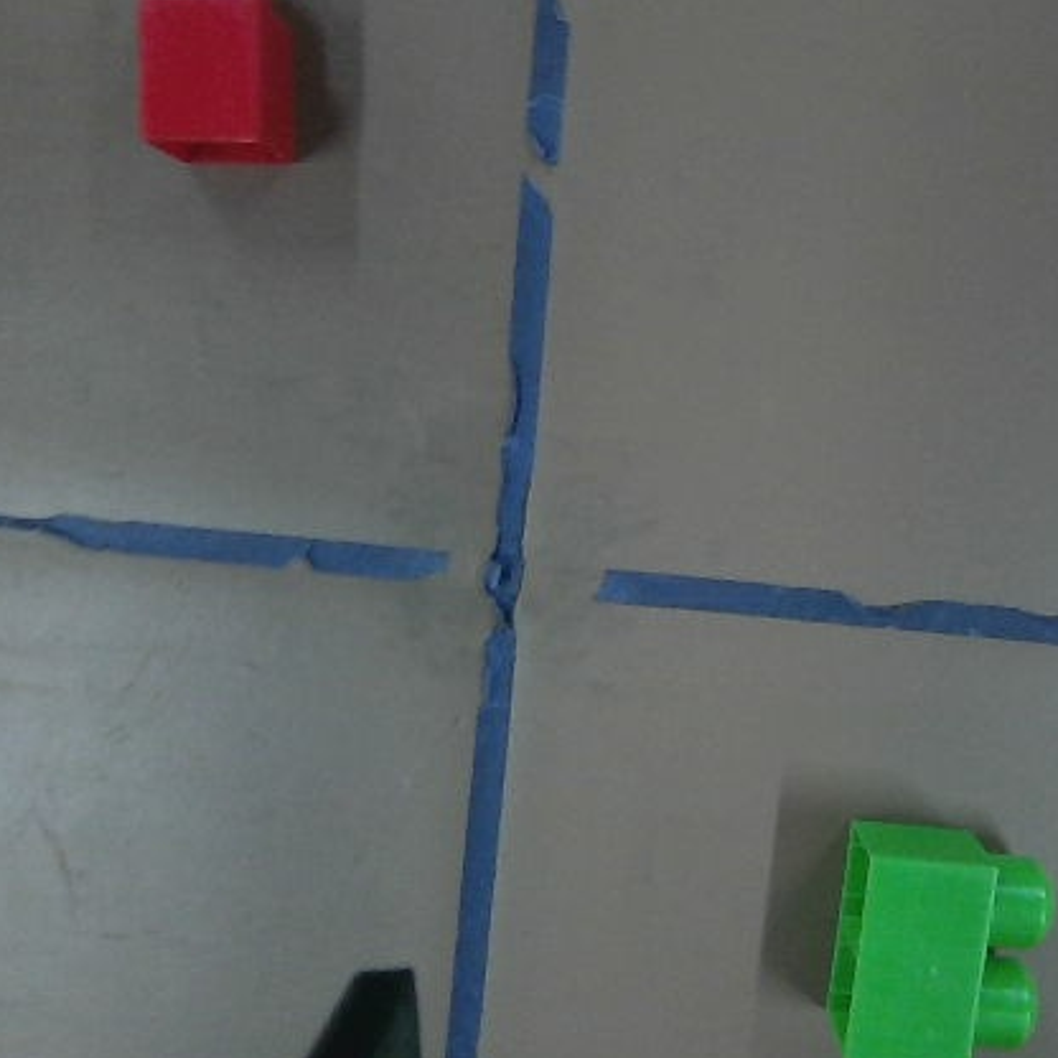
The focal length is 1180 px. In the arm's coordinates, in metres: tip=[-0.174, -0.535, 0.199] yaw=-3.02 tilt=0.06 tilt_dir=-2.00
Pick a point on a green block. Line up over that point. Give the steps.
Green block: pixel (919, 995)
Spot straight below the gripper: (706, 713)
Error right in the picture ~ 0.058 m
Error up in the picture ~ -0.078 m
Picture right, in the arm's axes = (cos(yaw), sin(yaw)) = (cos(-3.02), sin(-3.02)) = (-0.993, -0.121)
Picture up, in the arm's axes = (-sin(yaw), cos(yaw)) = (0.121, -0.993)
Move = error right * picture right + error up * picture up = 0.058 * (-0.993, -0.121) + (-0.078) * (0.121, -0.993) = (-0.067, 0.070) m
Goal = tip + move = (-0.174, -0.535) + (-0.067, 0.070) = (-0.241, -0.465) m
Length of the move = sqrt((-0.067)**2 + 0.070**2) = 0.097 m
Lined up before moving (within 0.02 m)? 0.097 >= 0.02, so no
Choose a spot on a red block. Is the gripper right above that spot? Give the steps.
Red block: pixel (217, 49)
Spot straight below the gripper: (706, 713)
Error right in the picture ~ -0.124 m
Error up in the picture ~ 0.184 m
Picture right, in the arm's axes = (cos(yaw), sin(yaw)) = (cos(-3.02), sin(-3.02)) = (-0.993, -0.121)
Picture up, in the arm's axes = (-sin(yaw), cos(yaw)) = (0.121, -0.993)
Move = error right * picture right + error up * picture up = -0.124 * (-0.993, -0.121) + 0.184 * (0.121, -0.993) = (0.145, -0.168) m
Goal = tip + move = (-0.174, -0.535) + (0.145, -0.168) = (-0.029, -0.703) m
Length of the move = sqrt(0.145**2 + (-0.168)**2) = 0.222 m
Lined up (within 0.02 m)? 0.222 >= 0.02, so no
